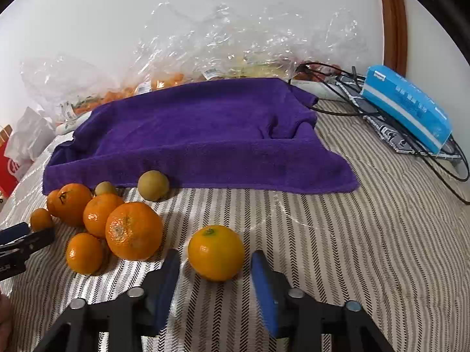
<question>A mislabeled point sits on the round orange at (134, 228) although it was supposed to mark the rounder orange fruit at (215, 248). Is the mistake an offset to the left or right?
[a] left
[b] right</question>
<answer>[a] left</answer>
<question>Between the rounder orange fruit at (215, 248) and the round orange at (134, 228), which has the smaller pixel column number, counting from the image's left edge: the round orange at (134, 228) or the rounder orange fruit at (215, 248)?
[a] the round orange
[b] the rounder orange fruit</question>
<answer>[a] the round orange</answer>
